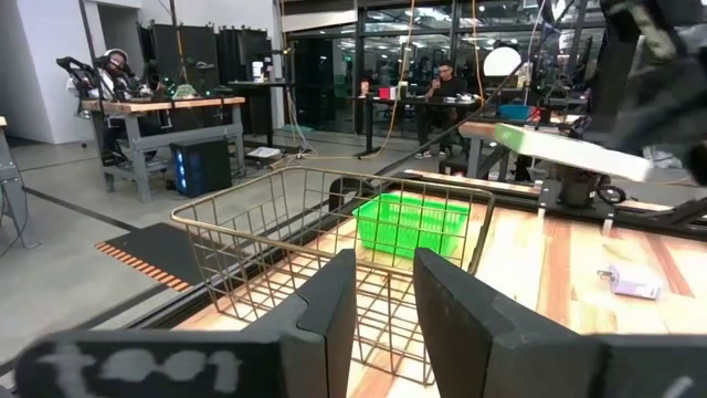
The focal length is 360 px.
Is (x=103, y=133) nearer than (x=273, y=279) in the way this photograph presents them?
No

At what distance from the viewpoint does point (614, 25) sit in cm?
30.4

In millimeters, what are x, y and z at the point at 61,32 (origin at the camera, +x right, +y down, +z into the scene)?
(-3840, -2215, 4619)

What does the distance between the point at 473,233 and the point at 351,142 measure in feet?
14.523

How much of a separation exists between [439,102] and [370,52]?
1324 mm

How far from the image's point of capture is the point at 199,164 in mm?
3212

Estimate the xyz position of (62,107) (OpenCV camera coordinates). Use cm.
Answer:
(-397.5, -128.4, 479.4)

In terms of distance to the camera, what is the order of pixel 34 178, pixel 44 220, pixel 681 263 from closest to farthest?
1. pixel 681 263
2. pixel 44 220
3. pixel 34 178

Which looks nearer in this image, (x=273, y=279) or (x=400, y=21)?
(x=273, y=279)

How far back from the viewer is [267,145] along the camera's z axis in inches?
187.66

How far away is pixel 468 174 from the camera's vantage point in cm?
204.7

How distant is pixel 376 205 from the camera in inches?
22.76

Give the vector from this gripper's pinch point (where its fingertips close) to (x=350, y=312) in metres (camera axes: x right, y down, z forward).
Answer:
(-0.011, 0.007, -0.025)

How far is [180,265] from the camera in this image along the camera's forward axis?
2082mm

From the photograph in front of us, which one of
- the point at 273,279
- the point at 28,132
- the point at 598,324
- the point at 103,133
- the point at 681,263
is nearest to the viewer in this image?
the point at 598,324

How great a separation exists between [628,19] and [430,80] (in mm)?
4215

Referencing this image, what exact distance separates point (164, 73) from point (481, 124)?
2.949 metres

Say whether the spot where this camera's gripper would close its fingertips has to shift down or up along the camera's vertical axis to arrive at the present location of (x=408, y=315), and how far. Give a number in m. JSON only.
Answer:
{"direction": "down", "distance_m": 0.106}

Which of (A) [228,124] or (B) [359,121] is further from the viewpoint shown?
(B) [359,121]

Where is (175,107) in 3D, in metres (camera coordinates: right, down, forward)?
(-1.546, -0.811, 3.044)

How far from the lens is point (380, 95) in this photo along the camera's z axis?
4217 millimetres

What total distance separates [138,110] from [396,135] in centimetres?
304.2

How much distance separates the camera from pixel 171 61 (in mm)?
3428

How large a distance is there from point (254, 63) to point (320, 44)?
1.318 metres

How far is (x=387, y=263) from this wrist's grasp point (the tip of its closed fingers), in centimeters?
39.8

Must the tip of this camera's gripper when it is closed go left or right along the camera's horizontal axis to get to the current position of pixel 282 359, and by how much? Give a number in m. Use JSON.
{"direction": "left", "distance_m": 0.017}

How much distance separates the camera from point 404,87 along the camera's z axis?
4.167 m
